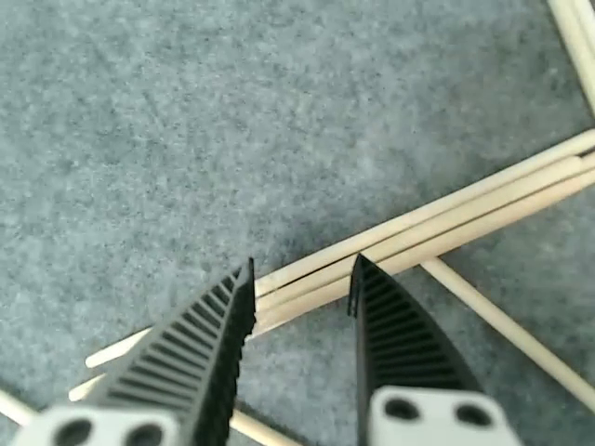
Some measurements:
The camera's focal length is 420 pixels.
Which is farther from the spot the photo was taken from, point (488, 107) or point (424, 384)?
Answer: point (488, 107)
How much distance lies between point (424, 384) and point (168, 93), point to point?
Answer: 13.1 cm
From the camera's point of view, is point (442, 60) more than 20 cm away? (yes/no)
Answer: no
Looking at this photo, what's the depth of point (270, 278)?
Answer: 14.8 cm
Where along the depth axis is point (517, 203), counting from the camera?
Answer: 14.0 cm
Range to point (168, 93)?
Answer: 15.6 cm
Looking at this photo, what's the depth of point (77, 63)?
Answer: 15.9 cm
